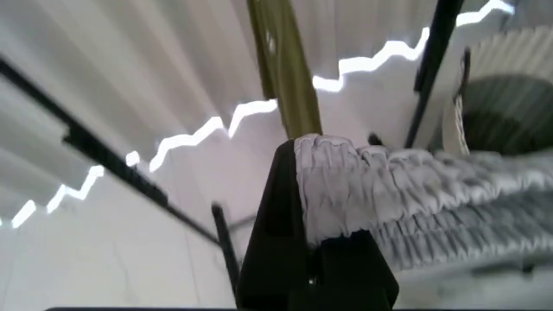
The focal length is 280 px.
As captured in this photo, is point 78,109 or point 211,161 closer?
point 78,109

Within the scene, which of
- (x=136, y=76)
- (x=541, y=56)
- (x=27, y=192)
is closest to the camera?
(x=541, y=56)

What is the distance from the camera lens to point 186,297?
98.0 cm

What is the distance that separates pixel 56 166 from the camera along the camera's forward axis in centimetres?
121.0

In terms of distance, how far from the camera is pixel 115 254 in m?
1.124

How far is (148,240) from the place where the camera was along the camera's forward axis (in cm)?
112.8

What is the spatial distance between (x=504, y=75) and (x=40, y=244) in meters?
1.894

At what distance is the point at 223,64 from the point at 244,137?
34.1cm

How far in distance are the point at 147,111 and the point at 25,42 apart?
0.433 metres

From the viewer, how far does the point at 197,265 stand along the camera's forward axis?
3.387 feet

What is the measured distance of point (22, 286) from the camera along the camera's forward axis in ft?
3.686

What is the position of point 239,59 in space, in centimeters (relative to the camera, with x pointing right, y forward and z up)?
(-13.9, 114.5, 39.4)

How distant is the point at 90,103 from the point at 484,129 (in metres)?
1.468

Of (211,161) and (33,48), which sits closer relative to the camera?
(33,48)

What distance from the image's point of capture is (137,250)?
1111 millimetres

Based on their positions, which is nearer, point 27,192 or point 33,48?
point 33,48

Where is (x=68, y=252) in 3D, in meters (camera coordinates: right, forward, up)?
(-0.867, 1.169, -0.414)

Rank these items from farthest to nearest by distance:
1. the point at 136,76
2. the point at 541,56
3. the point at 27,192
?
1. the point at 27,192
2. the point at 136,76
3. the point at 541,56

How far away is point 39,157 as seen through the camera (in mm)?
1147

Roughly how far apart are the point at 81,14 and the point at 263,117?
77.8 cm

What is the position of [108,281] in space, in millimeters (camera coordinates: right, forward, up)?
(-638, 1067, -487)

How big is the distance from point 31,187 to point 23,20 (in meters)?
0.774

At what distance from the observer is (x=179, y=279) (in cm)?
101.9
